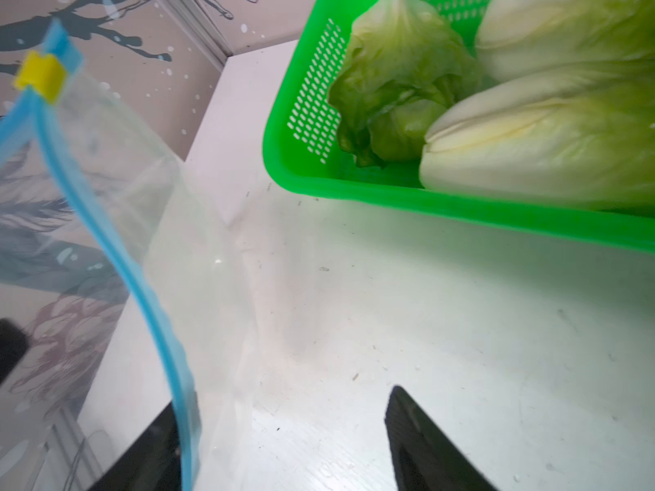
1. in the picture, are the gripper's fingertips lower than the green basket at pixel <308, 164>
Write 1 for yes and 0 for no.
1.
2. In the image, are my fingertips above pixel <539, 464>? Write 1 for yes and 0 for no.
1.
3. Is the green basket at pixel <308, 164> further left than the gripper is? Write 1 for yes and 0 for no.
0
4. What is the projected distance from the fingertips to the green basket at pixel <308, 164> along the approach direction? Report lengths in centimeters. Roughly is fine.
Around 26 cm to go.
